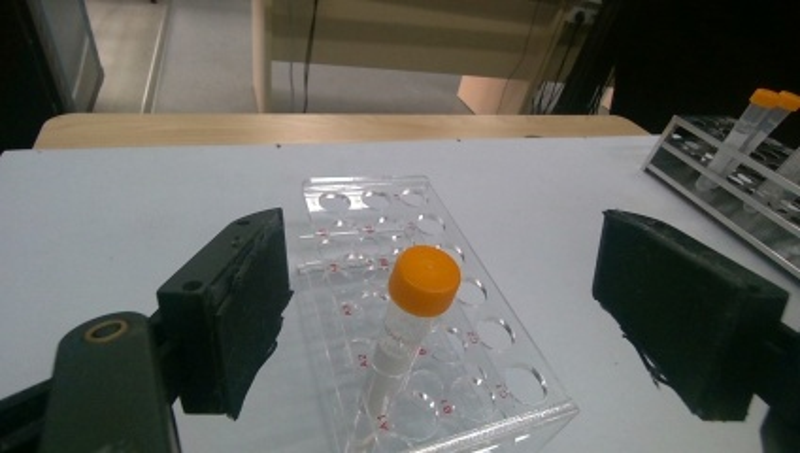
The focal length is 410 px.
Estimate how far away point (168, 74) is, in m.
1.957
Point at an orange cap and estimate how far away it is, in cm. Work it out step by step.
Pixel: (425, 274)
Opposite edges: (408, 312), (439, 251)
Size in pixels = sqrt((439 - 408)**2 + (312 - 251)**2) = 68 px
True size ~ 2.1 cm
Distance = focal length * true size / size in pixels = 410 * 2.1 / 68 = 12.7 cm
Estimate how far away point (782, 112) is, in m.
0.393
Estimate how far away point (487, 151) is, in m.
0.458
